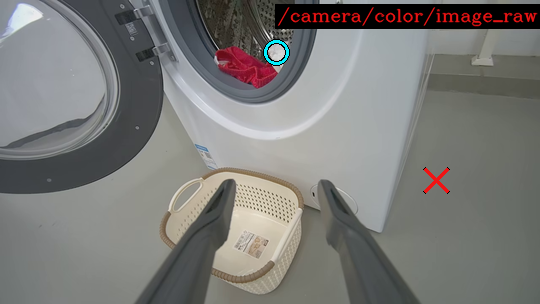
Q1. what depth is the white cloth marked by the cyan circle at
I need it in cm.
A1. About 40.1 cm

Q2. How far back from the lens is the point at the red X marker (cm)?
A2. About 54.6 cm

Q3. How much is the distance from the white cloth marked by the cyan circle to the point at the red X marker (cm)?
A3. About 52.6 cm

